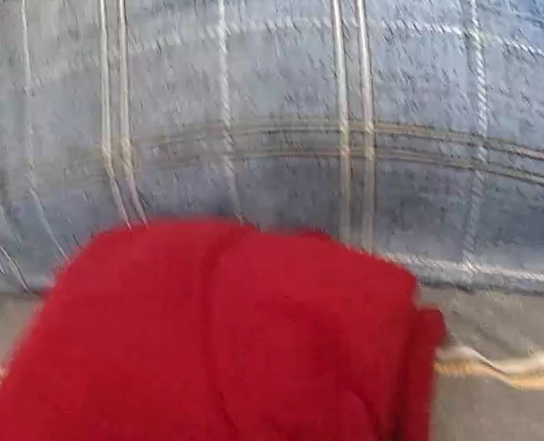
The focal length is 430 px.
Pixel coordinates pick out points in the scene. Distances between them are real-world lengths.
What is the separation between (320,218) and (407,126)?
81mm

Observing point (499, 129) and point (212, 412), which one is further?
point (499, 129)

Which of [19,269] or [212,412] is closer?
[212,412]

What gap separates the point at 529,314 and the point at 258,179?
7.28 inches

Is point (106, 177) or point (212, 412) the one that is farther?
point (106, 177)

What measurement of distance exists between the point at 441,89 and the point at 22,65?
0.959ft

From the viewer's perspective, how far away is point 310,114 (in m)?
0.26

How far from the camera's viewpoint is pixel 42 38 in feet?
0.91

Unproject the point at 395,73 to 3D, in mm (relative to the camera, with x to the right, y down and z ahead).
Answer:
(71, -92, 242)

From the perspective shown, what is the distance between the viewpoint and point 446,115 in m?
0.24

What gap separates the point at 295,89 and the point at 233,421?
0.652 feet

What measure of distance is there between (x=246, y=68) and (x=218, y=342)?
0.18m

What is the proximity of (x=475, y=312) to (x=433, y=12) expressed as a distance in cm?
18.2

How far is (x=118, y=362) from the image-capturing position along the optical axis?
0.14m

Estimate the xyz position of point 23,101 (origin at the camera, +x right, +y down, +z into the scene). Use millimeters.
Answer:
(-186, -106, 286)

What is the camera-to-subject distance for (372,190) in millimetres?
264

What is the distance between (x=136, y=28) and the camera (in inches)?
10.52

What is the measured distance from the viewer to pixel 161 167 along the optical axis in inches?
11.07

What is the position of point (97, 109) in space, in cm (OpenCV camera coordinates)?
(-11.9, -8.4, 27.9)

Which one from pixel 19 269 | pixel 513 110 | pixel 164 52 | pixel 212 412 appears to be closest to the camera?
pixel 212 412

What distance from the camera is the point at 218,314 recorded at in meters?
0.15

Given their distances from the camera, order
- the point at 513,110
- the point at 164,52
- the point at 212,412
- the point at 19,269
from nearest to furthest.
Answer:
1. the point at 212,412
2. the point at 513,110
3. the point at 164,52
4. the point at 19,269

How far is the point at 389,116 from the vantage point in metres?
0.25
